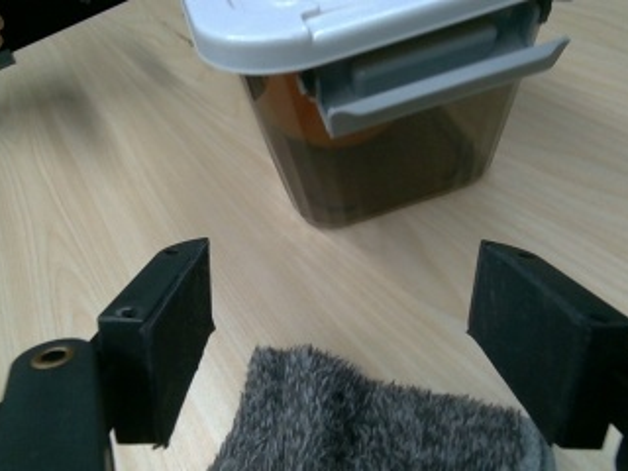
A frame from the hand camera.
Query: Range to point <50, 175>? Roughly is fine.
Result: 0.34 m.
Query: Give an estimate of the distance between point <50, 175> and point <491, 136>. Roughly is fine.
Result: 0.33 m.
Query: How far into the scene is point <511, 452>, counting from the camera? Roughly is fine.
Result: 0.16 m.
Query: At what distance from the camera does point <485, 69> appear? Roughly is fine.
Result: 0.15 m.
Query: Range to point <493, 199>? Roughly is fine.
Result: 0.26 m.
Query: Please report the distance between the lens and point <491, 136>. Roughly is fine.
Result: 0.23 m.
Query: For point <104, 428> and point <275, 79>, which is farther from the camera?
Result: Point <275, 79>.
